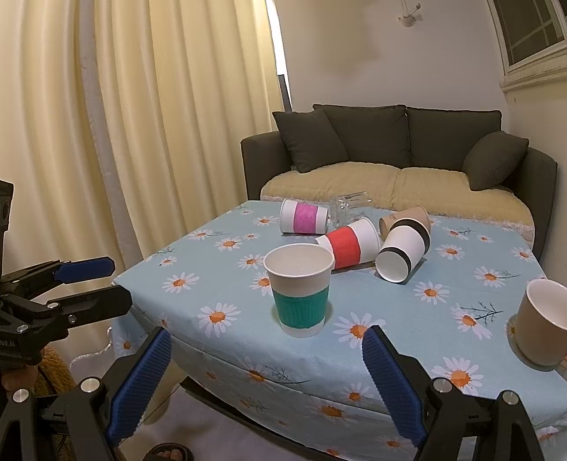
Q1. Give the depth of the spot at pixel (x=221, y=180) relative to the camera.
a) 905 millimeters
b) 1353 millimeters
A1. b

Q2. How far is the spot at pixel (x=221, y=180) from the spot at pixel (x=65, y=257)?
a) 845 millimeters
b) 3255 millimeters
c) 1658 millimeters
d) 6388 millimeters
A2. a

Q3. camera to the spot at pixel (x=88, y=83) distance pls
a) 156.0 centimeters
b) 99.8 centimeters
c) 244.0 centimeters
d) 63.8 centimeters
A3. d

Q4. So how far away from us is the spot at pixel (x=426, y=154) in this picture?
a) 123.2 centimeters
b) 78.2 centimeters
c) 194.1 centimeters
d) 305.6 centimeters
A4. a

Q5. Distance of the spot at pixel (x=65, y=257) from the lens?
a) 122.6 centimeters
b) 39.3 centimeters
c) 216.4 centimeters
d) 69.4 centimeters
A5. d

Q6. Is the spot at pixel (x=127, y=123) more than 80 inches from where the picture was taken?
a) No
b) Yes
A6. a

